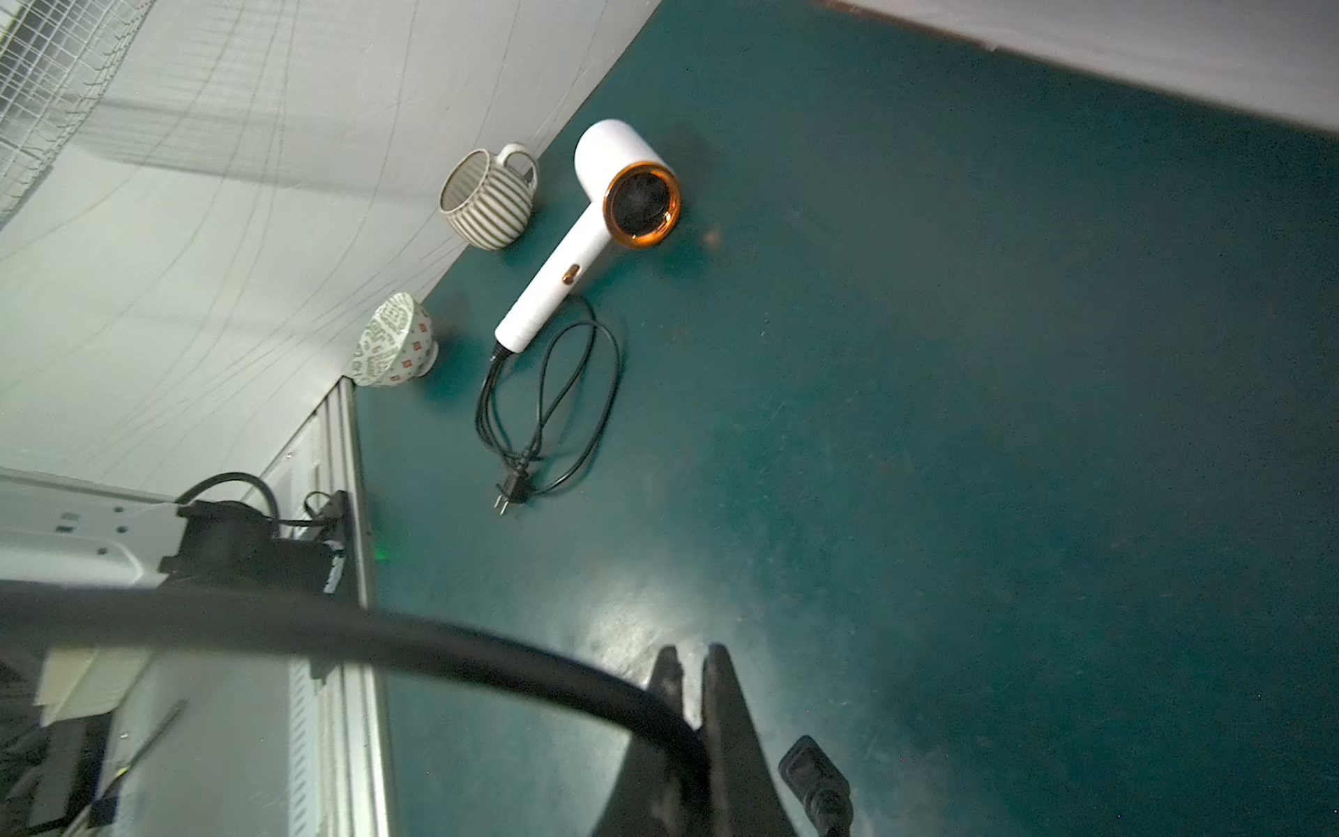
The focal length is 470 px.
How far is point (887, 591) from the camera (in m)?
0.24
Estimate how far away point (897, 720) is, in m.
0.22
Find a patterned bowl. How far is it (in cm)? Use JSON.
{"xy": [397, 347], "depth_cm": 49.5}
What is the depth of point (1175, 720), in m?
0.17
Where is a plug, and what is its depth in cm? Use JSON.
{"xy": [513, 492], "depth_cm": 39.0}
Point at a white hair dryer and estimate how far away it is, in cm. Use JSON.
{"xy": [630, 184], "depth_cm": 38.7}
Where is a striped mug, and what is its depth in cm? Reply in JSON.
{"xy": [485, 193], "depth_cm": 50.2}
